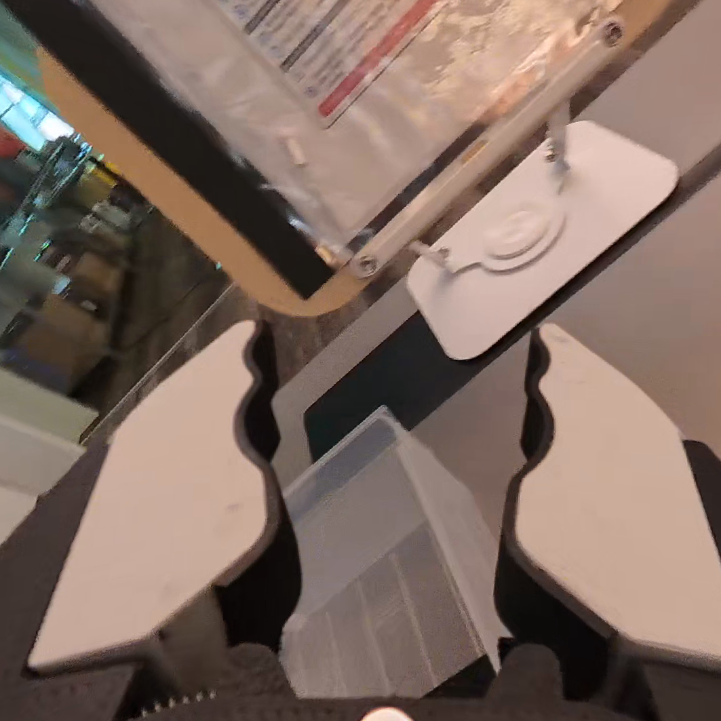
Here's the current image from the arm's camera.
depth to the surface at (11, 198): 162.3 in
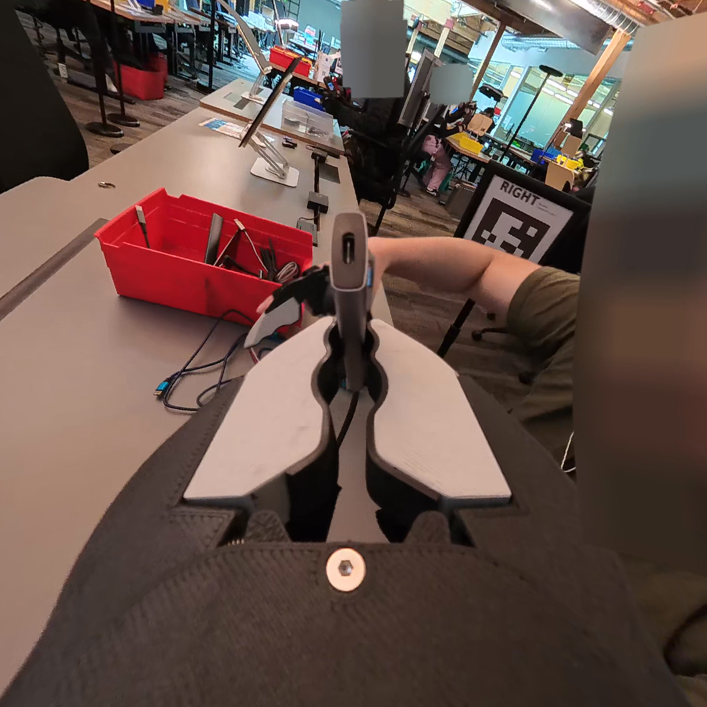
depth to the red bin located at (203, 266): 18.1 in
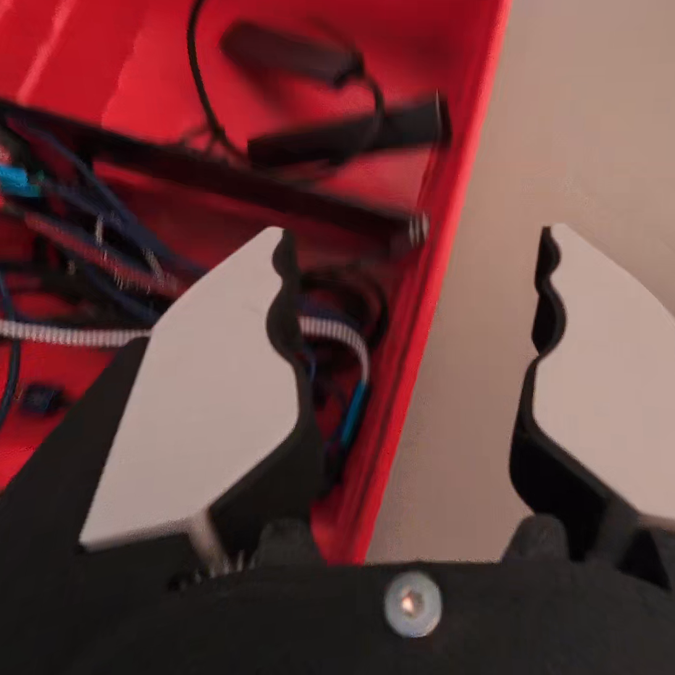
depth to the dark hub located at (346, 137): 8.6 in
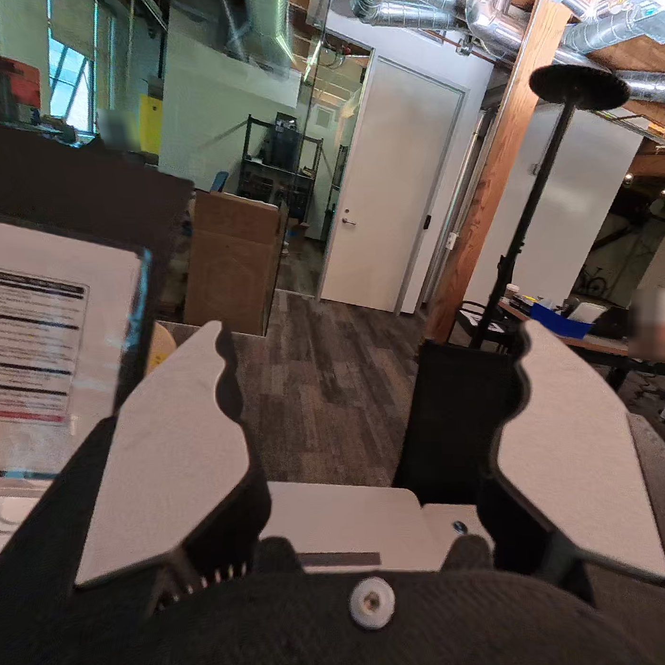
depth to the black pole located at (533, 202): 65.8 in
